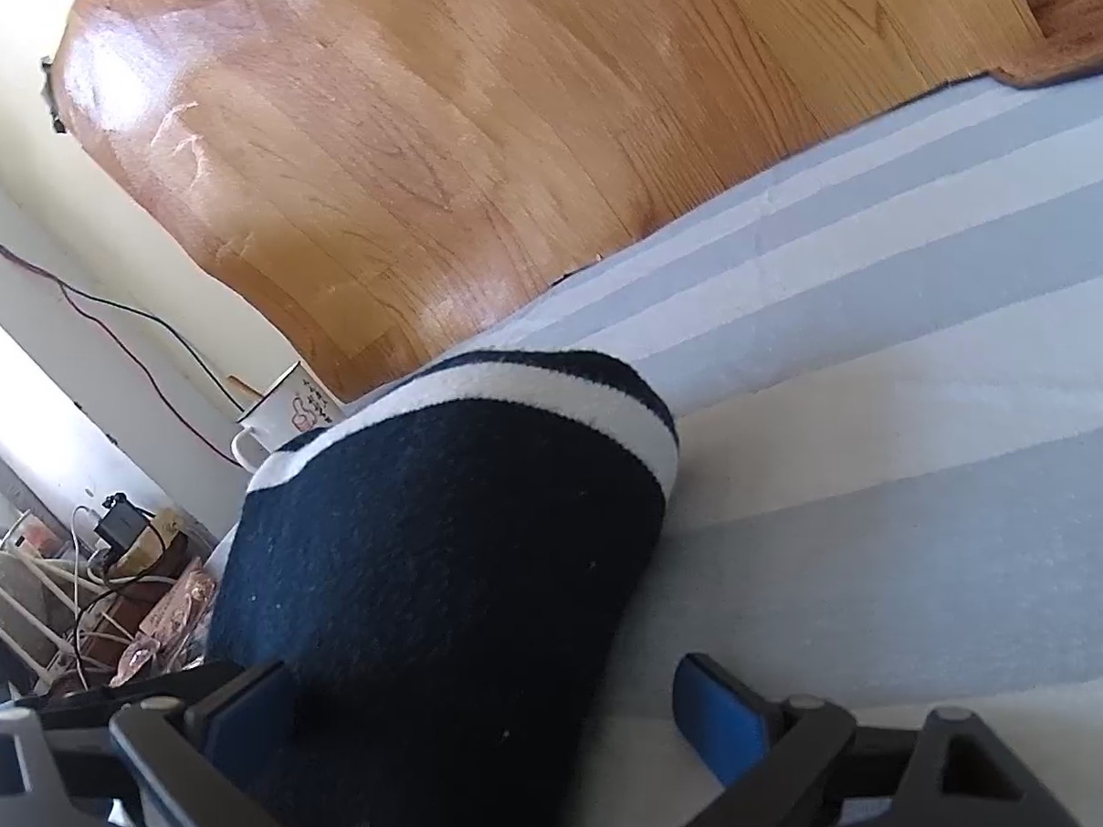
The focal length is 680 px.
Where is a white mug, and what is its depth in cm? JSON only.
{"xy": [295, 405], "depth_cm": 64.8}
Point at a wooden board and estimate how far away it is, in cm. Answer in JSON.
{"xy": [386, 129], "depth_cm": 51.2}
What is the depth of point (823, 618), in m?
0.138
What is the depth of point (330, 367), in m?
0.757
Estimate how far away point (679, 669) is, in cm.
13.8
